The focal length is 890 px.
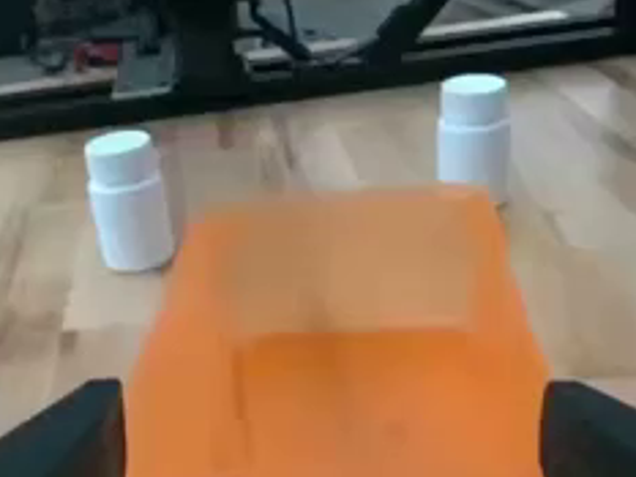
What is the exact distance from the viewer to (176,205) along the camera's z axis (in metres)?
0.566

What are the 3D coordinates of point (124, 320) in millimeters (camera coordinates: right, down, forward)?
(-95, 40, 426)

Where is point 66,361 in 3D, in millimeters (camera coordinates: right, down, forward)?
(-115, 56, 395)

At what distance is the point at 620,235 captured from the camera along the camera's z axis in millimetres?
463

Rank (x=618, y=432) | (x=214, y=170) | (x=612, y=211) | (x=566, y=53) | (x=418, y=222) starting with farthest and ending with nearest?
(x=566, y=53), (x=214, y=170), (x=612, y=211), (x=418, y=222), (x=618, y=432)

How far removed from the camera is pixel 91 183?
0.466 meters

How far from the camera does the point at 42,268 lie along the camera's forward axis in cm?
48.8

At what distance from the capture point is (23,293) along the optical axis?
1.532 ft

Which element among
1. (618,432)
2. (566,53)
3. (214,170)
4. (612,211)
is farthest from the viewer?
(566,53)

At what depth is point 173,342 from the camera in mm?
314

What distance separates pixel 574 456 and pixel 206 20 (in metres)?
0.635

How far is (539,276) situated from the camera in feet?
1.420

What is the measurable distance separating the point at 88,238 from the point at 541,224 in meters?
0.260

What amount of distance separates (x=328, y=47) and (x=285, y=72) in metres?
0.057

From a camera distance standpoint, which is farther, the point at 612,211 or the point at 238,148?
the point at 238,148

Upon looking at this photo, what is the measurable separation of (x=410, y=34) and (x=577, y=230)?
33.5 centimetres

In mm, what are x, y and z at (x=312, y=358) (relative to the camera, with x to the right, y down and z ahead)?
(-3, 52, 385)

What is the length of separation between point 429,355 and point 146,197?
0.183 meters

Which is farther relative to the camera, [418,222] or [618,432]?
[418,222]

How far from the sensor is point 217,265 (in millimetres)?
385

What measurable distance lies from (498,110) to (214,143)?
0.783ft

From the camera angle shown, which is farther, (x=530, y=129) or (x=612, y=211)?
(x=530, y=129)

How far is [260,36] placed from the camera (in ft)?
2.514
